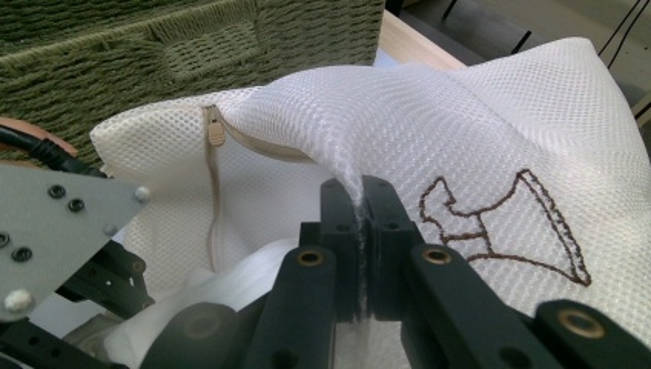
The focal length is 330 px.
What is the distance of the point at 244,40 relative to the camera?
0.940 feet

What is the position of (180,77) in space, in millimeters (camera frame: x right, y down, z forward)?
(-120, -88, 276)

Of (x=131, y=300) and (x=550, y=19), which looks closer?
(x=131, y=300)

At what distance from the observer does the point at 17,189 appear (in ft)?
0.34

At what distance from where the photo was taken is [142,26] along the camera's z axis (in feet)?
0.77

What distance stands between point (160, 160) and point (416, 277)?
14.3 cm

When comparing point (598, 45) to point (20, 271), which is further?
point (598, 45)

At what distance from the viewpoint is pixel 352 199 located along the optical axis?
3.72 inches

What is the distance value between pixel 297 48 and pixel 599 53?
130.0cm

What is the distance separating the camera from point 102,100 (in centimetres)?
25.2

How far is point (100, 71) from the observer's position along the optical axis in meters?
0.24

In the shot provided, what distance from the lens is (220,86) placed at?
0.30 meters

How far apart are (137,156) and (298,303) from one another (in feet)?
0.46

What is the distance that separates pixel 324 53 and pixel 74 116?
0.23m

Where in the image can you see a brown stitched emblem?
(507, 223)

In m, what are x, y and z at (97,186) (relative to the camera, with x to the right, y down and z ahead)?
(-0.085, 0.001, 0.124)

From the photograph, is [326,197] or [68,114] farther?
[68,114]

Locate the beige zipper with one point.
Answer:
[215,137]

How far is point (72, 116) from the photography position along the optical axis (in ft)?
0.81
